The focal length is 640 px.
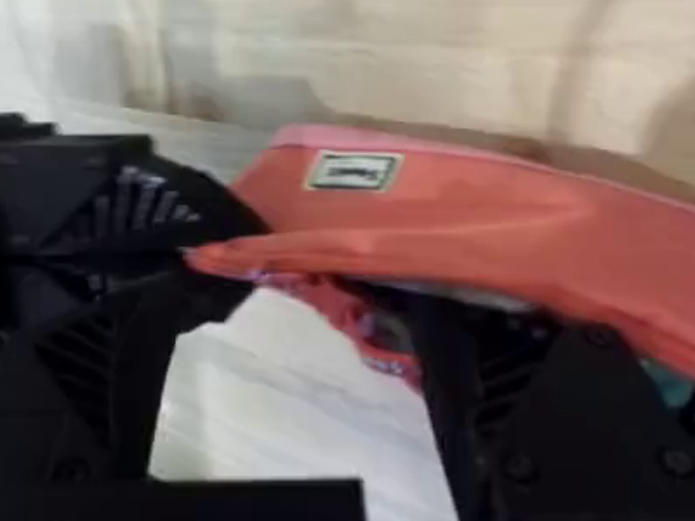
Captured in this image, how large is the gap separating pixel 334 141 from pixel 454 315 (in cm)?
12.9

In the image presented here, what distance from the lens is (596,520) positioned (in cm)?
9.9

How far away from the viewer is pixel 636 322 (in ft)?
0.636

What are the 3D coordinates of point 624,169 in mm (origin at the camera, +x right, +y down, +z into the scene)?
(101, -34, 244)

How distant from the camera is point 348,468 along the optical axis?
0.374 m

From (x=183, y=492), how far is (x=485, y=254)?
5.24 inches

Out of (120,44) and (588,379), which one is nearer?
(588,379)

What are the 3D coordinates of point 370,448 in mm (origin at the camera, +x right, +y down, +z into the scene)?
(12, 105, 359)

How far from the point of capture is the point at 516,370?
13.4 cm

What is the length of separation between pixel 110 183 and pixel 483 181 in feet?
0.426

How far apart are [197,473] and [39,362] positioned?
0.352 m

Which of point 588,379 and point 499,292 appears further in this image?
point 499,292

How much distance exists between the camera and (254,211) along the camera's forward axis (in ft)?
0.785

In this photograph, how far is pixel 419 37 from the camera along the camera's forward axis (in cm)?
26.4

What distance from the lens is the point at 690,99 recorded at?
0.742ft

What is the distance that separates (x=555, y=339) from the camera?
137mm

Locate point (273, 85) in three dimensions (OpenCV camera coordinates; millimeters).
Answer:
(-36, -86, 308)

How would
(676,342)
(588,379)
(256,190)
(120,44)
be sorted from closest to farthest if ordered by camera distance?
1. (588,379)
2. (676,342)
3. (256,190)
4. (120,44)

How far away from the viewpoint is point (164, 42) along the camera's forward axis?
1.093 feet

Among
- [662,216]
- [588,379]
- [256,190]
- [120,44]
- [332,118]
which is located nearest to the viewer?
[588,379]

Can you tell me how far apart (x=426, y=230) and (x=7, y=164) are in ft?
0.487

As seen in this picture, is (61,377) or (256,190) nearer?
(61,377)

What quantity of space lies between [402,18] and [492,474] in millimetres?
209
